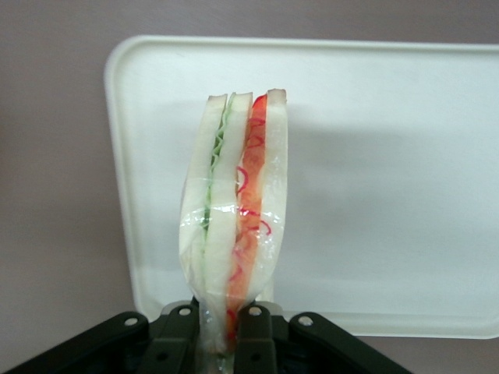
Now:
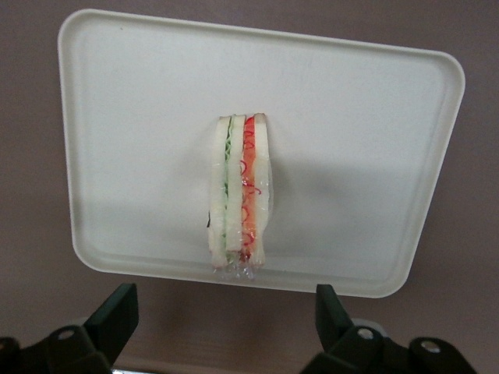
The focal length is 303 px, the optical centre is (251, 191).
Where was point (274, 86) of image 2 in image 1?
[369, 108]
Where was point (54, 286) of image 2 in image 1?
hidden
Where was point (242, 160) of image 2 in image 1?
moved
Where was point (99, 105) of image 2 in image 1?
[157, 148]
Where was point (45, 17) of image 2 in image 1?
[89, 51]
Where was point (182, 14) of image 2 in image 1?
[255, 30]
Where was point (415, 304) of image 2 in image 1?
out of view
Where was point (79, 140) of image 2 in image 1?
[136, 189]
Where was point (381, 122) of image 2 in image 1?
out of view
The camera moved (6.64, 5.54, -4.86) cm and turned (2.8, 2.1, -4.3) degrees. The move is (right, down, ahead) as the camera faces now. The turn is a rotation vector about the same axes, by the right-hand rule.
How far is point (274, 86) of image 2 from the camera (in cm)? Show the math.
Same point in image 1: (369, 108)
Lens distortion: small
Corrected for the turn = (369, 108) rotated by (-2.8, -2.1, 4.3) degrees = (360, 133)
Disparity in x = 360 - 274 = 86 px
Pixels from centre = 360 - 251 = 109 px
Depth = (focal length * move right - pixels from centre * move ahead) / disparity = (303 * 6.64 - 109 * (-4.86)) / 86 = (2011.92 - (-529.74)) / 86 = 2541.66 / 86 = 29.6 cm
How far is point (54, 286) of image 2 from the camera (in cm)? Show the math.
Same point in image 1: hidden, so can't triangulate
Depth ≈ 36.4 cm
